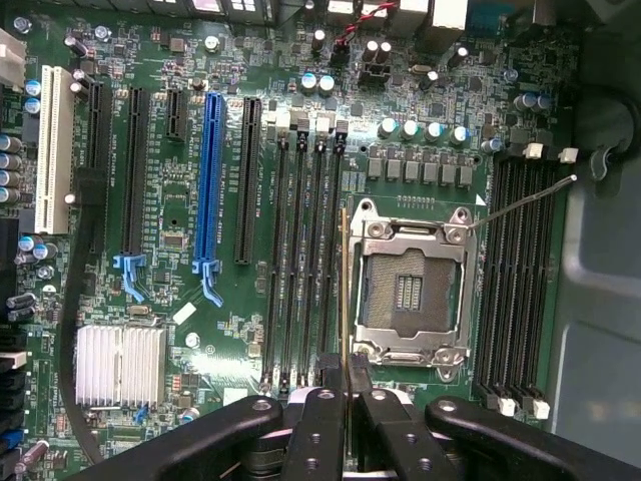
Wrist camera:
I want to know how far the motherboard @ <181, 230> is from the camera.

I'd estimate 22.1 centimeters.

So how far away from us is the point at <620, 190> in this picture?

About 20.2 centimeters from the camera.

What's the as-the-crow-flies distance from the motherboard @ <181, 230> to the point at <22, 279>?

Roughly 9.2 centimeters.

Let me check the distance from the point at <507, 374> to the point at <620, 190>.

Close to 11.8 centimeters.

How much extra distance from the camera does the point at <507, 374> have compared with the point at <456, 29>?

Looks like 3.6 centimeters.

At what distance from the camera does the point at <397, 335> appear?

The point at <397, 335> sits about 22.5 centimeters away.

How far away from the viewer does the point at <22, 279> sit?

Estimated at 21.7 centimeters.

